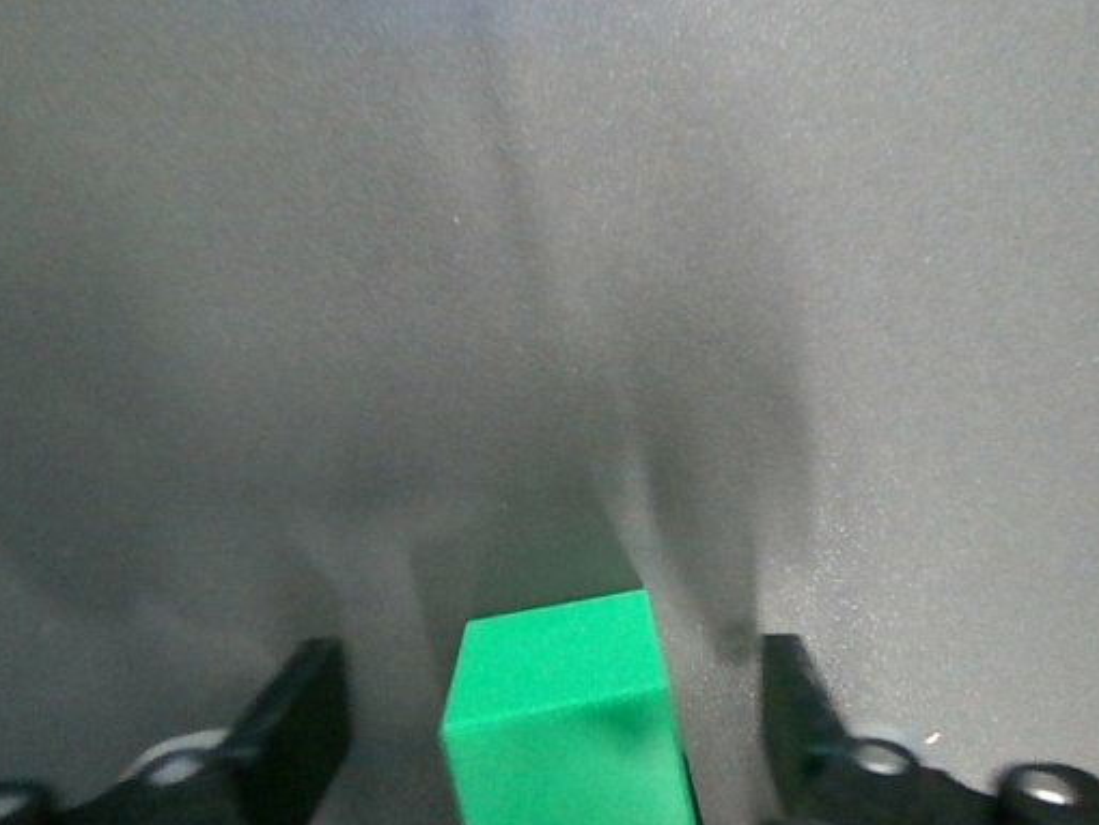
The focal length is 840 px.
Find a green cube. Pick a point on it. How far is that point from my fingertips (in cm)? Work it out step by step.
Where the fingertips would meet: at (555, 701), depth ≈ 16.4 cm
Green cube: at (565, 757), depth ≈ 12.5 cm
Ahead = object depth − fingertip depth = 12.5 − 16.4 = -3.9 cm
Right of the fingertips ≈ 0.4 cm
Down from the fingertips ≈ -0.6 cm
Straight-line distance = √(ahead² + right² + down²) = √((-3.9)² + 0.4² + (-0.6)²) = 4.0 cm
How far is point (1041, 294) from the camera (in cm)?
15.8
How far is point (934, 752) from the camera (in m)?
0.174
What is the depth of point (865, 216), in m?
0.154
